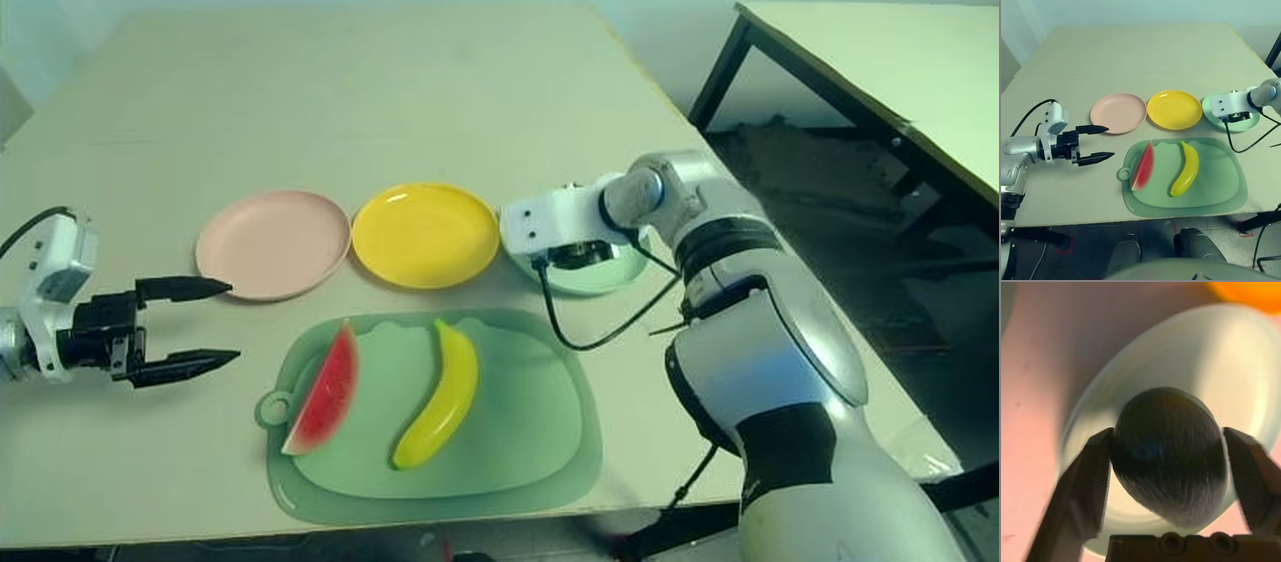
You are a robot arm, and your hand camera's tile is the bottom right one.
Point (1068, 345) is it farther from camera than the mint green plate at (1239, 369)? No
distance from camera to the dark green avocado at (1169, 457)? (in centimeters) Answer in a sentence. The z-distance from the camera to the dark green avocado at (1169, 457) is 9.6 cm.
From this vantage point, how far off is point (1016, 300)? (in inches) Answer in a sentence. The estimated depth of point (1016, 300) from the camera is 3.6 in.
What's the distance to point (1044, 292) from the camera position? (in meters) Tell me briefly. Measured from the camera, point (1044, 292) is 0.094 m away.
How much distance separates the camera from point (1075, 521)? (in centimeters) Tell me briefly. The camera is separated from point (1075, 521) by 8.0 cm.
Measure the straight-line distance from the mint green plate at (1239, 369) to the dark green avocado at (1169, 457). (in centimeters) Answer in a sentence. The vector from the mint green plate at (1239, 369) to the dark green avocado at (1169, 457) has a length of 10.8 cm.
